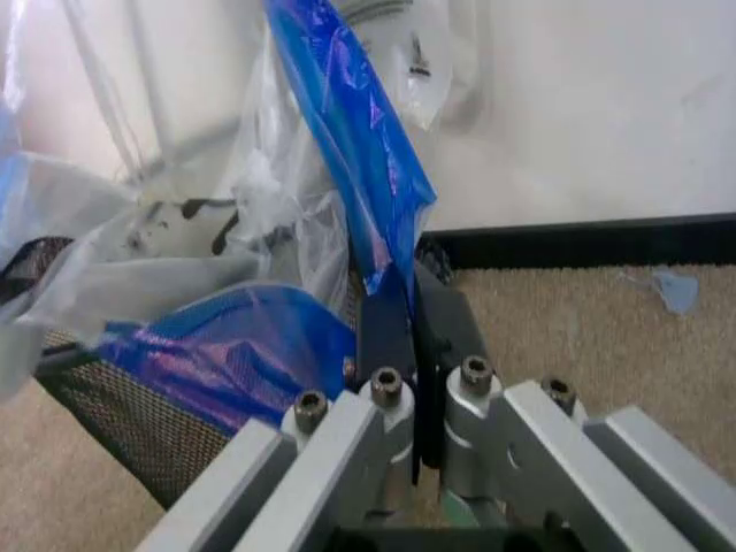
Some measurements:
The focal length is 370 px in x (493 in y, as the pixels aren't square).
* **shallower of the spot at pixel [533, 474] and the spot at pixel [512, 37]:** The spot at pixel [533, 474].
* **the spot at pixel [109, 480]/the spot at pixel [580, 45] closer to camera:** The spot at pixel [580, 45].
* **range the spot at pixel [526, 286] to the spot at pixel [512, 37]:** 232 millimetres.
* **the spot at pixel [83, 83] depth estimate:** 698 millimetres.
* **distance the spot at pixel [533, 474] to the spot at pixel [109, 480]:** 604 millimetres.
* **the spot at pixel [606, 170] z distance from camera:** 432 millimetres.
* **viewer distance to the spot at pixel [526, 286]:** 497 millimetres.
